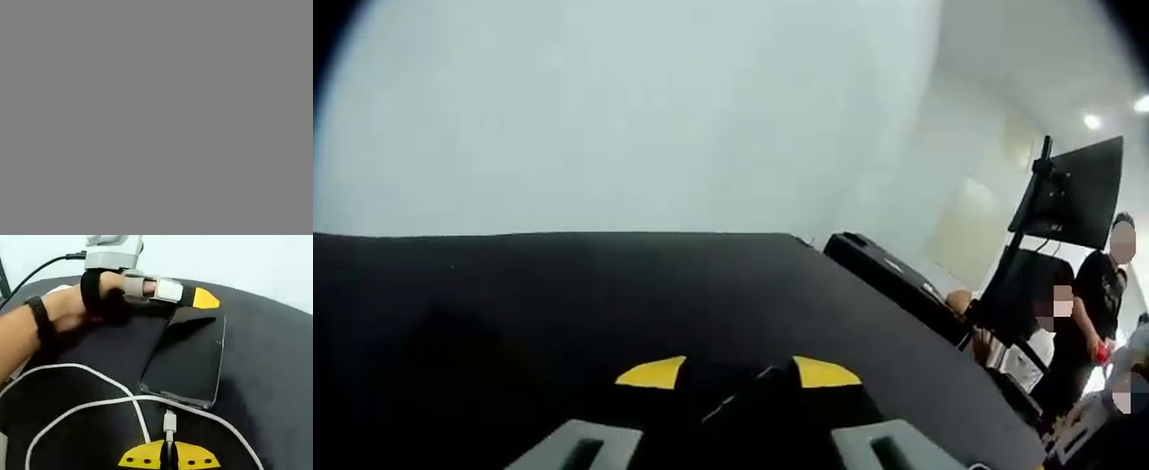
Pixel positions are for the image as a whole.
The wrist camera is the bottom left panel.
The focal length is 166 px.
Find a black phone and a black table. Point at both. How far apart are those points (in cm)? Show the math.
Black phone: pixel (185, 358), depth ~ 17.9 cm
Black table: pixel (299, 387), depth ~ 16.2 cm
Offset across the image ~ 15.2 cm
Depth offset = 17.9 - 16.2 = 1.7 cm
Straight-line distance = sqrt(offset across the image**2 + depth offset**2) = sqrt(15.2**2 + 1.7**2) = 15.3 cm
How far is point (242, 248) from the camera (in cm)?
27.1
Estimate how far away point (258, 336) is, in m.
0.223
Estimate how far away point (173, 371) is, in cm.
16.6
